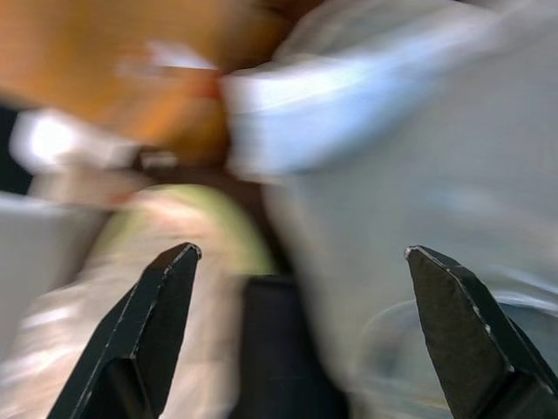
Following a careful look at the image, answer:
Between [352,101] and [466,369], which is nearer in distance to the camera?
[466,369]

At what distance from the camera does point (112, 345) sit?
67 mm

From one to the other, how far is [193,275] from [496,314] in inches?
3.07

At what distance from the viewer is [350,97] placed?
26.9 centimetres

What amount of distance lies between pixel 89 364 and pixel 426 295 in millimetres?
83

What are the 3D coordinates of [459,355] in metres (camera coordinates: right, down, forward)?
(0.041, 0.033, 0.080)

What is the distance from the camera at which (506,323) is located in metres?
0.07

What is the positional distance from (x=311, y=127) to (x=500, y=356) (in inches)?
9.07

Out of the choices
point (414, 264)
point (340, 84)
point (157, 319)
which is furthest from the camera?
point (340, 84)

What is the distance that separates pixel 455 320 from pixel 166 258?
0.241 ft

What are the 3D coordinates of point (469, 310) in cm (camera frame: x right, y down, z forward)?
(4.2, 2.2, 7.8)

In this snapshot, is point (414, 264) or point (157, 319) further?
point (414, 264)

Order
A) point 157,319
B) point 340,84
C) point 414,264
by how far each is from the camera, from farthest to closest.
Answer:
point 340,84, point 414,264, point 157,319

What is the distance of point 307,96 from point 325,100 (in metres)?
0.01

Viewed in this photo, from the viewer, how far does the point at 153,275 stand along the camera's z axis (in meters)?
0.08

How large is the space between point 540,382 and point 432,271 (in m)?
0.04

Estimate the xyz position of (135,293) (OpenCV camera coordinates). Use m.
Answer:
(-0.032, 0.019, 0.079)

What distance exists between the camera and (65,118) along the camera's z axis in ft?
1.08

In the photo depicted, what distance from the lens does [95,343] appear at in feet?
0.22

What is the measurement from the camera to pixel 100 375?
6.3 cm

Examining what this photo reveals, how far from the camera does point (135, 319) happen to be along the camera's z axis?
7.3 cm

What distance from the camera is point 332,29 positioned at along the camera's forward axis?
0.32 m

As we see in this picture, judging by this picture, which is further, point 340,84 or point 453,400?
point 340,84
